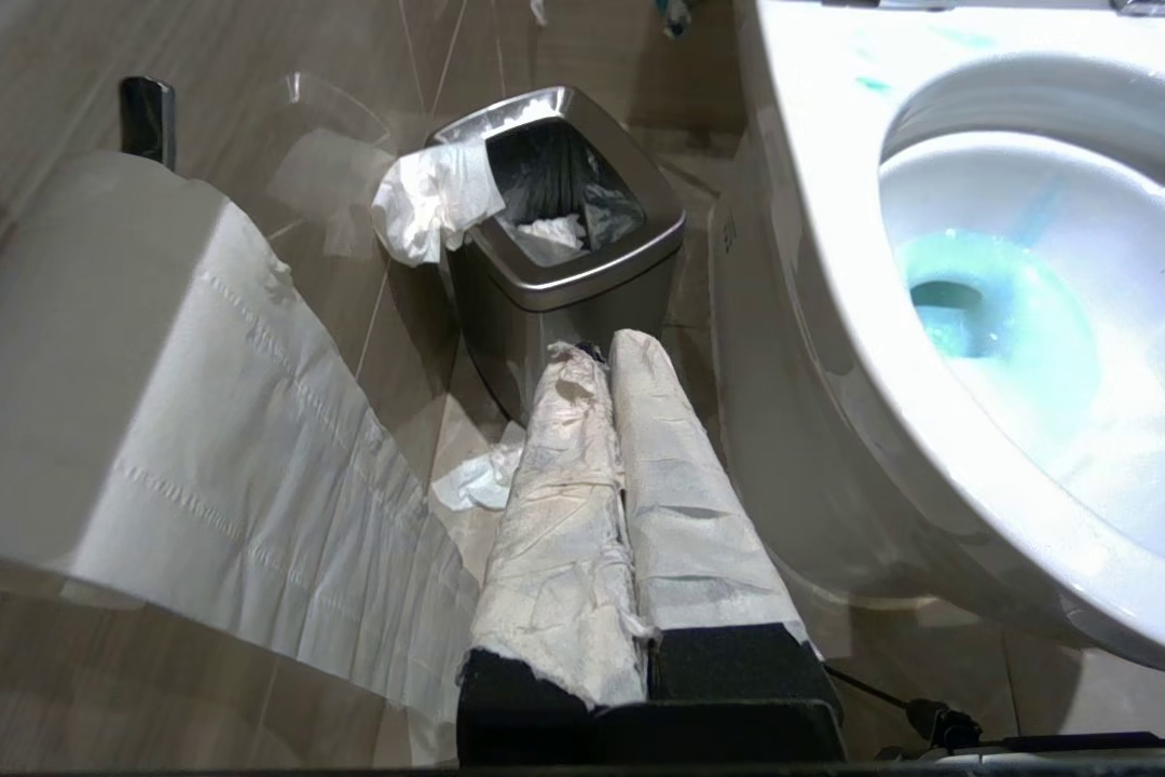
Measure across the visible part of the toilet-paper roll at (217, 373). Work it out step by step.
Real span ≈ 10.4 cm
Opposite edges: (150, 602), (260, 232)
Apparent span = √((260 - 150)² + (602 - 232)²) = 386 px
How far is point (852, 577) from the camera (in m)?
0.716
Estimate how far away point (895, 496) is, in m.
0.404
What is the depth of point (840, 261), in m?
0.418
